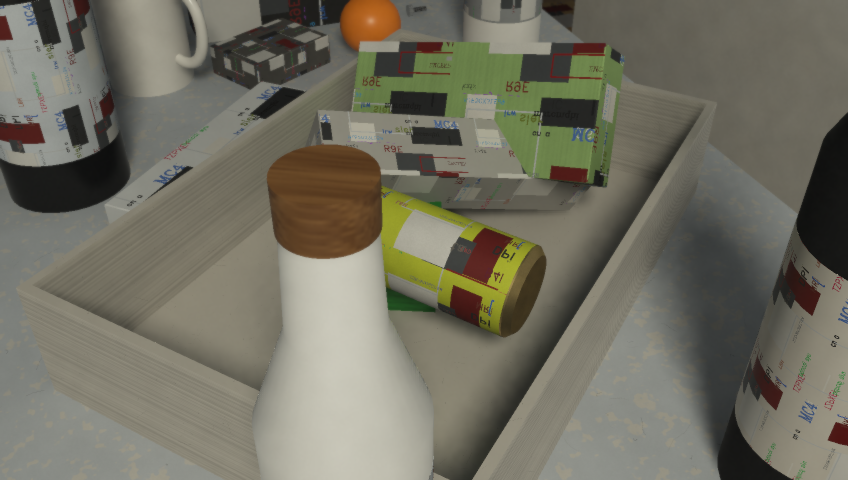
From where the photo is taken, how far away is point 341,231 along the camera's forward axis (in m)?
0.214

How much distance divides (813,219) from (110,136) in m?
0.478

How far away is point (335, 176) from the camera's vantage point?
8.60 inches

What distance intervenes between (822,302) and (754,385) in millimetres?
68

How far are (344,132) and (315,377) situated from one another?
29.4 cm

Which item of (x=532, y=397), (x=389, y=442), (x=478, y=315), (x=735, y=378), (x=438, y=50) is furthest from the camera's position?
(x=438, y=50)

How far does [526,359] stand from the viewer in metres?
0.484

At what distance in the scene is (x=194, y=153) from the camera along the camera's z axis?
0.599m

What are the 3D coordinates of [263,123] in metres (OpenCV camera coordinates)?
(-0.108, -0.078, 0.559)

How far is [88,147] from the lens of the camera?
589 mm

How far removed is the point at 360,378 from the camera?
0.243 meters

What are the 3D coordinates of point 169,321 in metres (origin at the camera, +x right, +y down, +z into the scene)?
(-0.155, 0.050, 0.508)

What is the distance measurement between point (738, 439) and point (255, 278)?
1.002 feet

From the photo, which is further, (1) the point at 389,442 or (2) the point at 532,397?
(2) the point at 532,397

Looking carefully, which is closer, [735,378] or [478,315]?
[478,315]

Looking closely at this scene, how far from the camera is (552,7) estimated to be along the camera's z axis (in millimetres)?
3309

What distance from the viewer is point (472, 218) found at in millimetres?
596
